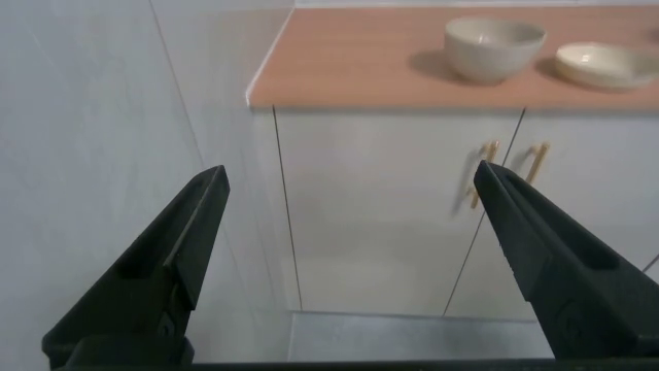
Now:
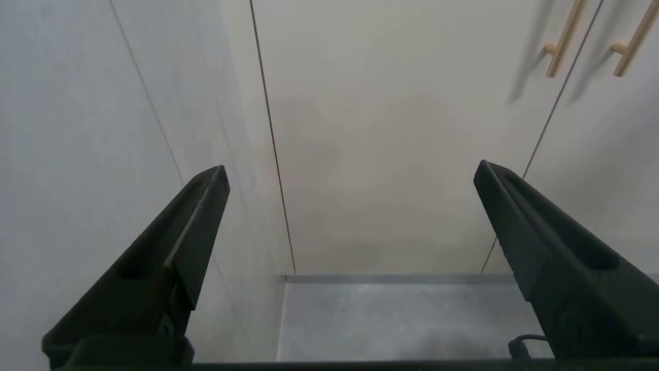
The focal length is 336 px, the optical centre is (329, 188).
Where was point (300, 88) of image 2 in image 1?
[309, 208]
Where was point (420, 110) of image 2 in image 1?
[390, 220]
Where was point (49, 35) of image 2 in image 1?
[210, 277]
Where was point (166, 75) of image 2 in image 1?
[239, 249]
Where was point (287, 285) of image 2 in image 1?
[294, 316]
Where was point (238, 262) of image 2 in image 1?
[266, 320]
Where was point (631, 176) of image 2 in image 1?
hidden
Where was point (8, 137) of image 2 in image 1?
[201, 324]
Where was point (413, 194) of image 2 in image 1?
[388, 266]
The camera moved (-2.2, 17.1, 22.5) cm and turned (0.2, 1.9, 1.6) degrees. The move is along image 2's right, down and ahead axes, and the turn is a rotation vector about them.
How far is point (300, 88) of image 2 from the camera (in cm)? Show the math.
Same point in image 1: (309, 208)
Lens distortion: small
Without the rotation = (309, 208) rotated by (-0.2, -1.9, -1.6) degrees = (298, 210)
Disparity in y = 210 - 88 = 122 px
Pixels from centre = 210 - 188 = 22 px
Depth = (focal length * move down - pixels from centre * move ahead) / disparity = (336 * 17.1 - 22 * 22.5) / 122 = (5745.6 - 495) / 122 = 5250.6 / 122 = 43.0 cm
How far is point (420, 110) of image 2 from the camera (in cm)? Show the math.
Same point in image 1: (390, 220)
Lens distortion: small
Without the rotation = (390, 220) rotated by (-0.2, -1.9, -1.6) degrees = (379, 219)
Disparity in y = 219 - 110 = 109 px
Pixels from centre = 219 - 188 = 31 px
Depth = (focal length * move down - pixels from centre * move ahead) / disparity = (336 * 17.1 - 31 * 22.5) / 109 = (5745.6 - 697.5) / 109 = 5048.1 / 109 = 46.3 cm
